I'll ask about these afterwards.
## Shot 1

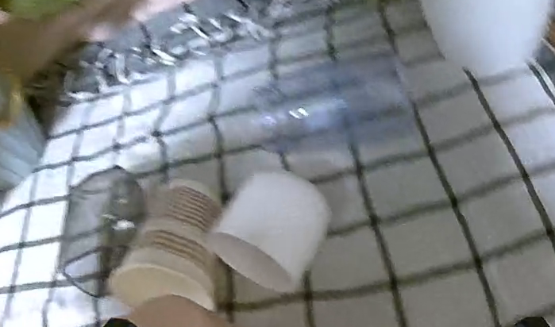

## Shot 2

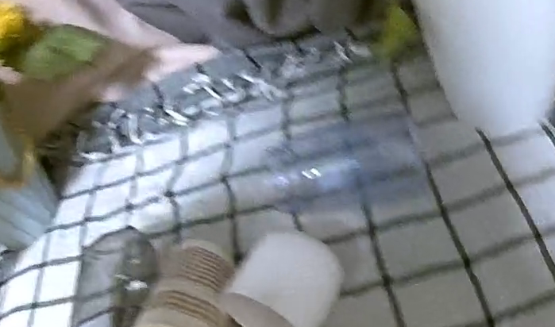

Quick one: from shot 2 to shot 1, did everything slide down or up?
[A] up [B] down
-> [A]
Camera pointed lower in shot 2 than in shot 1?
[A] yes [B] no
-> [B]
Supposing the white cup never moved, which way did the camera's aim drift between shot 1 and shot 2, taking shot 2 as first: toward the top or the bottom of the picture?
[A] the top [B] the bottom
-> [B]
